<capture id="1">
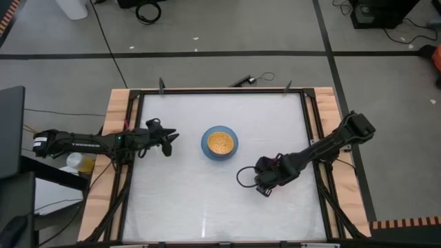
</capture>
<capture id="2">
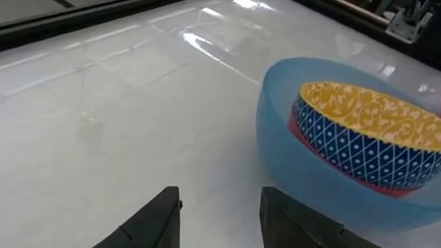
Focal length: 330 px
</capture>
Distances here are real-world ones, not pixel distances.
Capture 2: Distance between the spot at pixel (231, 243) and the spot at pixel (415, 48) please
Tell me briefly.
Roughly 21.5 inches.
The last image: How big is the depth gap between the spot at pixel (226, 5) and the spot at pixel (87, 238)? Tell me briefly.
Roughly 14.1 inches.
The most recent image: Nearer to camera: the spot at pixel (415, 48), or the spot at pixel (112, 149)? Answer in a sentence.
That's the spot at pixel (112, 149).
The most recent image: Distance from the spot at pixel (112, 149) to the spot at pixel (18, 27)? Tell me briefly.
About 7.1 inches.
